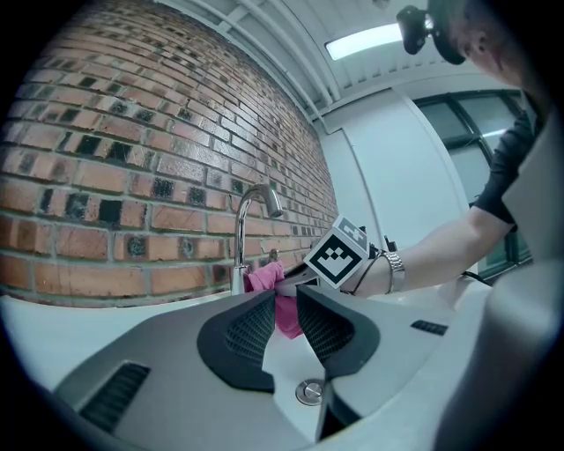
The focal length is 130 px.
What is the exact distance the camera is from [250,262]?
375mm

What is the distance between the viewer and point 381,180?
1216 millimetres

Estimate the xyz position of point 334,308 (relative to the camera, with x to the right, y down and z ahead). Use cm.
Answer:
(3.0, 5.1, 6.9)

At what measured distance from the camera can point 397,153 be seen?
43.32 inches

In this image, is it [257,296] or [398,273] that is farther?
[398,273]

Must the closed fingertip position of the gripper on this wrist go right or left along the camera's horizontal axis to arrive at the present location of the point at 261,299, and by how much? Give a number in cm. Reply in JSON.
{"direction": "left", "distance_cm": 2.5}

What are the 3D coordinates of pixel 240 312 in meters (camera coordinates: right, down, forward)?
(-0.026, 0.054, 0.070)

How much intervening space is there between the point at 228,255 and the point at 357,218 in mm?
1413

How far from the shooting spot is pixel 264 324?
0.296 ft

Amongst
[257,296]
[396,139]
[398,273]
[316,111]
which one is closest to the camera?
[257,296]

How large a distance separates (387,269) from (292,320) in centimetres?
19.3

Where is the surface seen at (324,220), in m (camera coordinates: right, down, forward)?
(0.316, -0.022, 0.997)

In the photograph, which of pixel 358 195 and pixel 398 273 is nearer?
pixel 398 273

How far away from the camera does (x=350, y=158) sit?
1.439 m

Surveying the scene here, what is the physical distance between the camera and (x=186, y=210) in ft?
0.841

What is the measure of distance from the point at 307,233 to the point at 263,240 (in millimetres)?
345

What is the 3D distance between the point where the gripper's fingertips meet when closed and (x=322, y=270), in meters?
0.079

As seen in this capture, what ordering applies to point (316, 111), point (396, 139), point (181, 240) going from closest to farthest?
1. point (181, 240)
2. point (396, 139)
3. point (316, 111)

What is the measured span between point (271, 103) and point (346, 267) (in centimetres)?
105.3

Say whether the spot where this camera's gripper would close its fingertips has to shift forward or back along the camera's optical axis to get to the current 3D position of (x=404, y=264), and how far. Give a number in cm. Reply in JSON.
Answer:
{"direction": "forward", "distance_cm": 3.8}

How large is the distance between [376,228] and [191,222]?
1.521m

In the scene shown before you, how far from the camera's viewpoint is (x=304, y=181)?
825 millimetres

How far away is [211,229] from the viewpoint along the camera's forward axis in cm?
30.1

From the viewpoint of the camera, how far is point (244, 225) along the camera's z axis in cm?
28.2

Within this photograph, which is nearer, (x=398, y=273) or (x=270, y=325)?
(x=270, y=325)

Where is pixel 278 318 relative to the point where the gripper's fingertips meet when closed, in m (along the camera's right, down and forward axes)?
(-0.018, 0.140, 0.125)

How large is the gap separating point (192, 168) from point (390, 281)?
1.512ft
